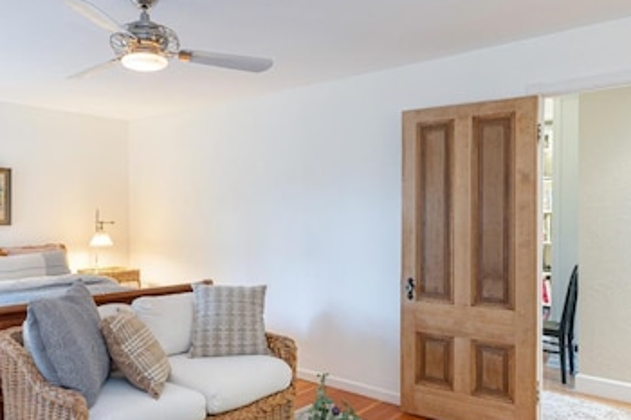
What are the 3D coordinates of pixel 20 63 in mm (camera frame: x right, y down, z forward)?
(-2231, -1110, 3631)

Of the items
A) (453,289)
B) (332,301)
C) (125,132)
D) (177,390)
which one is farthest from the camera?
(125,132)

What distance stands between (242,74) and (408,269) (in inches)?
78.3

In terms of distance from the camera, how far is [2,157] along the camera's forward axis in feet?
15.8

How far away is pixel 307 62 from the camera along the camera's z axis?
393 cm

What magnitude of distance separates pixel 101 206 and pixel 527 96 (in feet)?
14.5

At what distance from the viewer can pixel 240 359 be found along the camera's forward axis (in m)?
3.13

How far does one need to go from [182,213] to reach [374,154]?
2.34 meters

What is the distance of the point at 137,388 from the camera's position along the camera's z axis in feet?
8.26

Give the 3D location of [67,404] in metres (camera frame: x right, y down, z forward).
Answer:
(-1.08, 0.85, 2.11)

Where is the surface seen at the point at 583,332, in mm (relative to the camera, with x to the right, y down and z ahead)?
(2142, 1015, 4746)

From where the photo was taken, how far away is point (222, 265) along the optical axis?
5.27 metres

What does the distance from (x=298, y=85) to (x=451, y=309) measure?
225 centimetres

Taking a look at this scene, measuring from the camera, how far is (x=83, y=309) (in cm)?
256

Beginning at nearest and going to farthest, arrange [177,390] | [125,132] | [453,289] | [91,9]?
[91,9]
[177,390]
[453,289]
[125,132]

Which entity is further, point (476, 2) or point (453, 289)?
point (453, 289)

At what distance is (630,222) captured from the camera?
4.59 meters

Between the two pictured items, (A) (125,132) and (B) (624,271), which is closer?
(B) (624,271)

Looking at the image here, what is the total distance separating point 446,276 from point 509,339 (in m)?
0.55

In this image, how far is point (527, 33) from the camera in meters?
3.59

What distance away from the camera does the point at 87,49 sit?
339cm

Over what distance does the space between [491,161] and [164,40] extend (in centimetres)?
233
